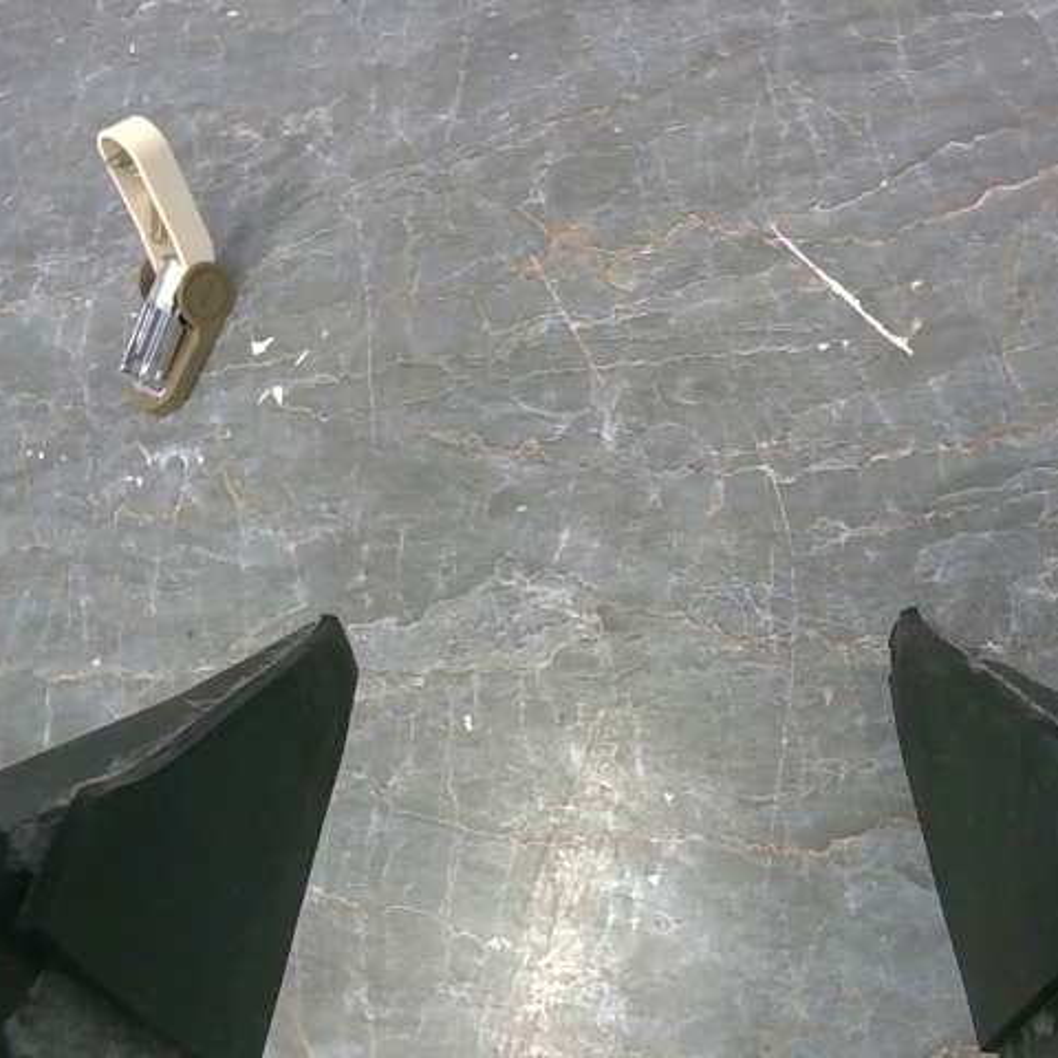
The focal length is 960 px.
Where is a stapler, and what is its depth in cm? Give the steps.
Position in the image: (188, 292)
Opposite edges: (157, 128), (184, 400)
Size in pixels = sqrt((184 - 157)^2 + (400 - 128)^2) = 273 px
True size ≈ 10.4 cm
Distance from the camera = focal length * true size / size in pixels = 960 * 10.4 / 273 = 36.6 cm
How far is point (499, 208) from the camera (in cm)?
36.4
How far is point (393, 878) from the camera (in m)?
0.312
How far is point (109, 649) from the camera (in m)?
0.374
